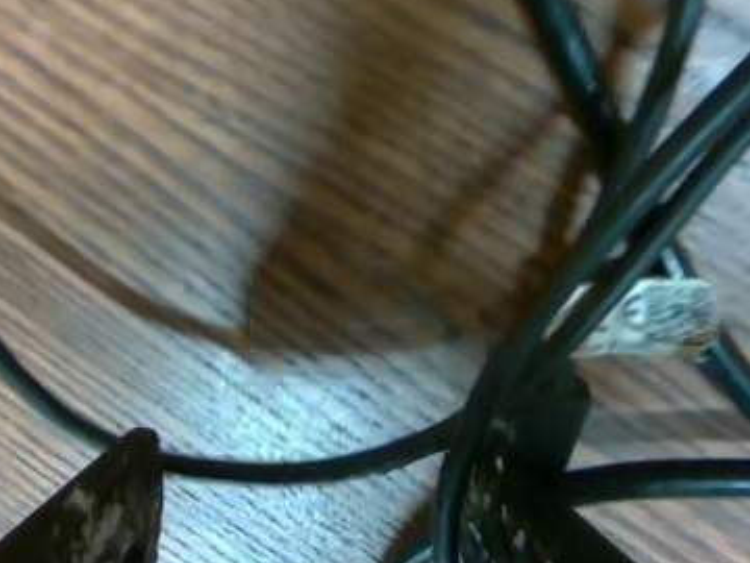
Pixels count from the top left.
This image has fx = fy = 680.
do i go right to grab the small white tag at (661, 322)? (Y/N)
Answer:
Y.
